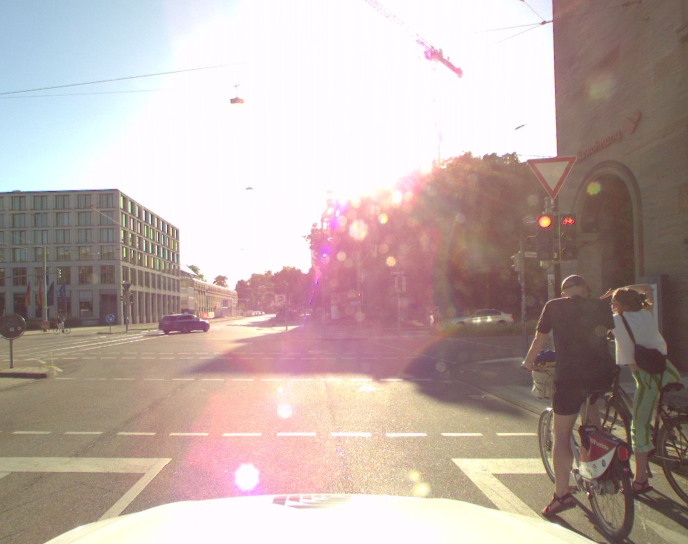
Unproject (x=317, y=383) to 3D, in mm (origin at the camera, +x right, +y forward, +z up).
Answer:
(-628, 10616, -2444)

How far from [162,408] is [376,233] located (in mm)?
42353

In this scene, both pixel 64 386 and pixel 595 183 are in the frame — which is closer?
pixel 64 386

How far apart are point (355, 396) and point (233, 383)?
3.06 metres

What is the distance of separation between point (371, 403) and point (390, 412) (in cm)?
65

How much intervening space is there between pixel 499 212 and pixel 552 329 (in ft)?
139

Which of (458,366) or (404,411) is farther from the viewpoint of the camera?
(458,366)

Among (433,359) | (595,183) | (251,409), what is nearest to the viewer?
(251,409)

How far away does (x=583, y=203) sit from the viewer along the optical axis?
14086 millimetres

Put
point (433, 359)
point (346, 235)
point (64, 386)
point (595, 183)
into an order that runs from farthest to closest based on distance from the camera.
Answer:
point (346, 235) → point (433, 359) → point (595, 183) → point (64, 386)

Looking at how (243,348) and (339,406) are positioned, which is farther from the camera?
(243,348)

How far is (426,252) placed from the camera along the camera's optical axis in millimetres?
42852

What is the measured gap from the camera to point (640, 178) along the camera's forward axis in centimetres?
1173

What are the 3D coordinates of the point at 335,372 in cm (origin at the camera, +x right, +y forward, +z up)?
(-28, 1225, -255)

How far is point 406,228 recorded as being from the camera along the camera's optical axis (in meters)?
44.3

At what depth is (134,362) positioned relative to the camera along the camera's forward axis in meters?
14.5

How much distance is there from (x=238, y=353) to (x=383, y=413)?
11477 mm

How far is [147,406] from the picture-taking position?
7698 millimetres

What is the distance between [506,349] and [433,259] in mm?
25516

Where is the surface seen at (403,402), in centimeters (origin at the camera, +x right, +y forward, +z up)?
(98, 834, -224)

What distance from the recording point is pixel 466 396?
917cm

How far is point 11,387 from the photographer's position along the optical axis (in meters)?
9.44

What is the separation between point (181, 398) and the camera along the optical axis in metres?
8.47
